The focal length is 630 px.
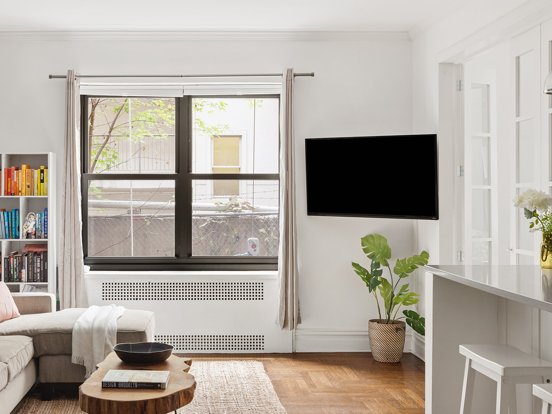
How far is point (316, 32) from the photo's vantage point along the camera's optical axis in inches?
210

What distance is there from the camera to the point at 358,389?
4420 millimetres

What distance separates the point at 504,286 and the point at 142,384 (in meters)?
1.52

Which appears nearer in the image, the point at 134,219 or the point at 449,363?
the point at 449,363

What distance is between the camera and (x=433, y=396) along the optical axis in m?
3.16

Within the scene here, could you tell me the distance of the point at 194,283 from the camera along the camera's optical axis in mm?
5225

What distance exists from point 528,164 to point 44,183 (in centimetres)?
346

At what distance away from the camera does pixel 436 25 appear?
16.4ft

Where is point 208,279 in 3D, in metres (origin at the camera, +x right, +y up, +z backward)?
(-0.57, -0.60, -5.24)

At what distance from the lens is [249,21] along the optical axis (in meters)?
4.94

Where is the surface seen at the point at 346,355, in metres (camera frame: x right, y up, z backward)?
(0.56, -1.22, -5.35)

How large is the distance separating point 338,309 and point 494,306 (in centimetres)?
233

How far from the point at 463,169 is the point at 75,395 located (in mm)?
3210

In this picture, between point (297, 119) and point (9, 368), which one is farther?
point (297, 119)

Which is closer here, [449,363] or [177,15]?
[449,363]

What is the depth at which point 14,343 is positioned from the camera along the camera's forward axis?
3573mm

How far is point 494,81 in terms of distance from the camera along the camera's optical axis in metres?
5.02

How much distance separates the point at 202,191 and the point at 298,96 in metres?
1.14

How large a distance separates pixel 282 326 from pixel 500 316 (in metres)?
2.35

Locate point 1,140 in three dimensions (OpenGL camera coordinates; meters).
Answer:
(-2.30, 0.56, -5.09)

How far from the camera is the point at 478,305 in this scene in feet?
10.4
